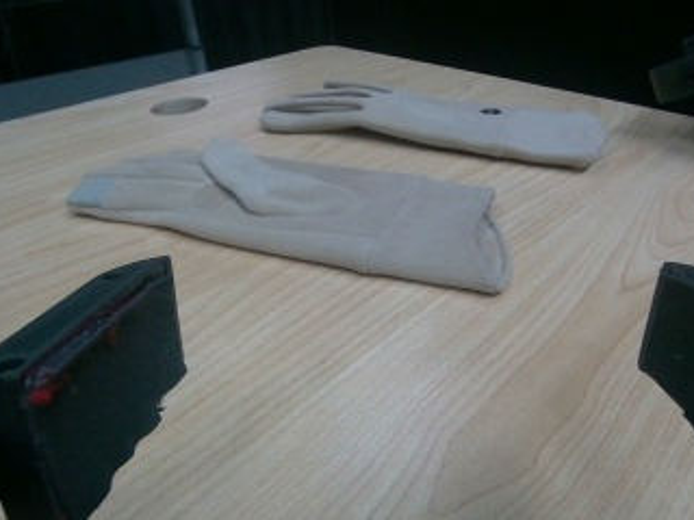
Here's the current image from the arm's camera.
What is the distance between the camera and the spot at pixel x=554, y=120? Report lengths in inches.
12.6in
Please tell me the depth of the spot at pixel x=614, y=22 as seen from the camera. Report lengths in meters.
0.449m
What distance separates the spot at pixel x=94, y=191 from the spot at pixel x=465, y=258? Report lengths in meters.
0.212m
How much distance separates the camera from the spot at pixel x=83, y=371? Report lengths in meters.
0.067m
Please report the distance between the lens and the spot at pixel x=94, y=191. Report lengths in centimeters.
27.6cm
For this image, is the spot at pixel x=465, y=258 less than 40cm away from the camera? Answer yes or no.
Yes
